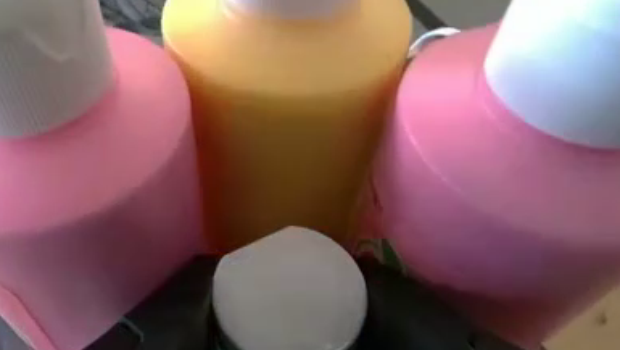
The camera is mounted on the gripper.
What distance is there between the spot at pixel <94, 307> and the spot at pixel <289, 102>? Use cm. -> 4.8 cm
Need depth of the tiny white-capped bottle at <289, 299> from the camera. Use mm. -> 85 mm
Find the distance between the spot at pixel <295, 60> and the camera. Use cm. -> 8.9 cm
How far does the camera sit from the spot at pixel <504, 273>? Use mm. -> 83 mm
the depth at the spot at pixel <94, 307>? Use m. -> 0.085 m
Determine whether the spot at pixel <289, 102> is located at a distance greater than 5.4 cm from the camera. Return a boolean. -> true
